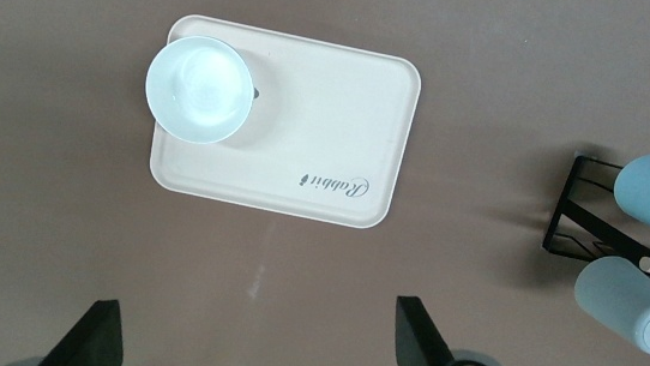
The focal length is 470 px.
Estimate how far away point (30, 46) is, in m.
0.562
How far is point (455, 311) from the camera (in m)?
0.626
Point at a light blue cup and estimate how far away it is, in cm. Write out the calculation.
Pixel: (642, 185)
Edge pixels: (642, 157), (642, 221)
Size in pixels = 221 - 157 = 64 px
Physical size ~ 6.6 cm
Depth = focal length * physical size / size in pixels = 470 * 6.6 / 64 = 48.5 cm
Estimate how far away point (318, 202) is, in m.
0.594
